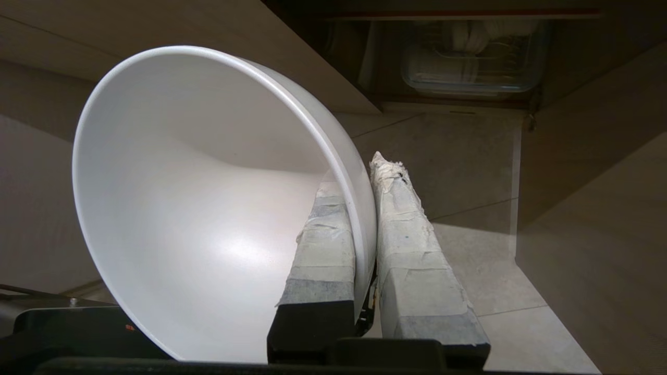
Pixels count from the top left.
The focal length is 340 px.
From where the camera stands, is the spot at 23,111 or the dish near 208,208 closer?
dish near 208,208

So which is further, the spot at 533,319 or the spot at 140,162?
spot at 533,319

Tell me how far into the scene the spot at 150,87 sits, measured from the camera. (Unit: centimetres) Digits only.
12.5

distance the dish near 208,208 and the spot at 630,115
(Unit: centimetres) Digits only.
48.6

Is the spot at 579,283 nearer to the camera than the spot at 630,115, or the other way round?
spot at 630,115

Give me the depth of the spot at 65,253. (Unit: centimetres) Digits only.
105.0

